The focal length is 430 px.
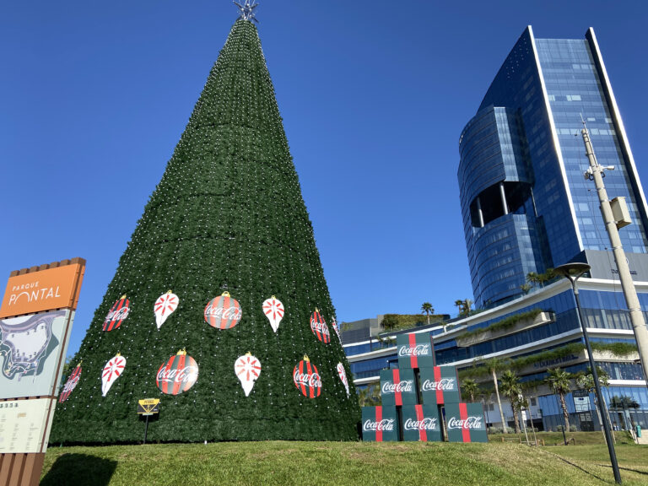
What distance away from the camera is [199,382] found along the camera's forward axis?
1888cm

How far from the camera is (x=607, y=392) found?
219 feet

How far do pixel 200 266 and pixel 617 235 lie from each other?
18518mm

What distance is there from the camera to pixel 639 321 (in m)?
15.0

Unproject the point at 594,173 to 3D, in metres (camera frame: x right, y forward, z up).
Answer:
(11.39, 18.17, 2.93)

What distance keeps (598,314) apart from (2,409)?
268 ft

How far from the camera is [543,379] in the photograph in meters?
74.0

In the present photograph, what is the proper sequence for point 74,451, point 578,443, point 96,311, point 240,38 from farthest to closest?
point 578,443 → point 240,38 → point 96,311 → point 74,451

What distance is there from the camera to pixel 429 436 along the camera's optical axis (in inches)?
895

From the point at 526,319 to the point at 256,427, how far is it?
7364 centimetres

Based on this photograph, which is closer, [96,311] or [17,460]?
[17,460]

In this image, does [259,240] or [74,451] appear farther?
[259,240]

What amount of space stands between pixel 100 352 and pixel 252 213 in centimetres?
1049

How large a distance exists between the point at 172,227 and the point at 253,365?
30.5 feet

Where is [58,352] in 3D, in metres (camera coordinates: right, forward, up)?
(-6.15, 10.00, -2.53)

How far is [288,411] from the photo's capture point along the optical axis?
1948 centimetres

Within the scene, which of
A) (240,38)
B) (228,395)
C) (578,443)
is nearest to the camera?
(228,395)

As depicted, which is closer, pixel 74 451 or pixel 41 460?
pixel 41 460

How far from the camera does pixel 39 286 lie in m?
10.9

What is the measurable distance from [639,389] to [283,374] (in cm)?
7332

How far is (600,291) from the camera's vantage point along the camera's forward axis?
73.4 meters

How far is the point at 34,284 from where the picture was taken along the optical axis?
433 inches

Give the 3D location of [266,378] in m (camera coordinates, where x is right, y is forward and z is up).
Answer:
(-2.66, 19.84, -6.23)
